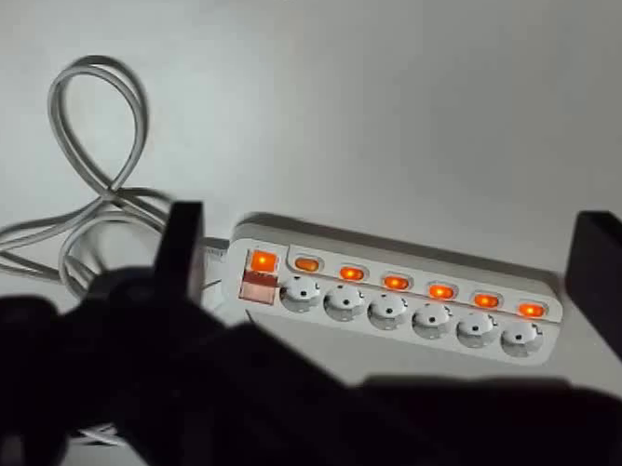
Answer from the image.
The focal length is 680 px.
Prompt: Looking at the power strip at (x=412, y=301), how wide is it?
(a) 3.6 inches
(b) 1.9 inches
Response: a

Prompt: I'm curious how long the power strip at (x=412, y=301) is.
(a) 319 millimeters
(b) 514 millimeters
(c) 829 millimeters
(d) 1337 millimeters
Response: a

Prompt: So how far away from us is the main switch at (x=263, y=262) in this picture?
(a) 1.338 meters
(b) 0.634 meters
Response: b

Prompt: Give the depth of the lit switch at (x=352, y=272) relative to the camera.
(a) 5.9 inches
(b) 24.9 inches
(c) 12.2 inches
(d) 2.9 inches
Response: b

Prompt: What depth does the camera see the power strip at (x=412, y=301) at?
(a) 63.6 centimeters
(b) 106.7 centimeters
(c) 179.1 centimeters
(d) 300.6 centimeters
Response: a

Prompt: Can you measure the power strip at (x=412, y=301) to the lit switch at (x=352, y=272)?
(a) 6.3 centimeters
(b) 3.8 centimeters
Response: a

